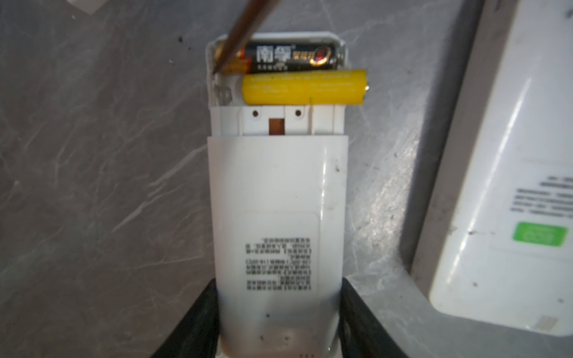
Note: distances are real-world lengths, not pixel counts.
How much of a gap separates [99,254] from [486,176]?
19.4cm

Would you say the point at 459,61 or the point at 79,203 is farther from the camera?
the point at 79,203

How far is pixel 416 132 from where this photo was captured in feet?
0.27

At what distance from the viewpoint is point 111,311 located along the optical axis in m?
0.13

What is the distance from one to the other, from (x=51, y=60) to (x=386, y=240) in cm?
18.6

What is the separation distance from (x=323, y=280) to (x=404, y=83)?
79 mm

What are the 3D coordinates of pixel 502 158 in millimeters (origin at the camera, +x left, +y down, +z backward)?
(-73, -5, -65)

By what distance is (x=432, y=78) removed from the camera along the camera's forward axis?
0.254ft

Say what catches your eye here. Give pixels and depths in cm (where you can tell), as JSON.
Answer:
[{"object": "black battery", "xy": [291, 59], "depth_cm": 7.1}, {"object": "white remote control", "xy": [276, 191]}, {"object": "yellow battery", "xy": [303, 87], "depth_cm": 6.9}]

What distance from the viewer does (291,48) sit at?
7.0 centimetres

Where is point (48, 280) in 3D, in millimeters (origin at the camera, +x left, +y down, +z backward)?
(157, 67, -136)

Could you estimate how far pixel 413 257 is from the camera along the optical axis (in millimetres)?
94

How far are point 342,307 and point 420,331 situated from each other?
5.3cm

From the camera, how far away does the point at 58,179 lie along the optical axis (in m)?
0.12

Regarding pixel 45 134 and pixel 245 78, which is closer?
pixel 245 78

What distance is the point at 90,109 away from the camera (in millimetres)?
104

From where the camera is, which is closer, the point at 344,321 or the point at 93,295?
the point at 344,321

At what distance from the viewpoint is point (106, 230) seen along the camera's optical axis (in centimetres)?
11.9
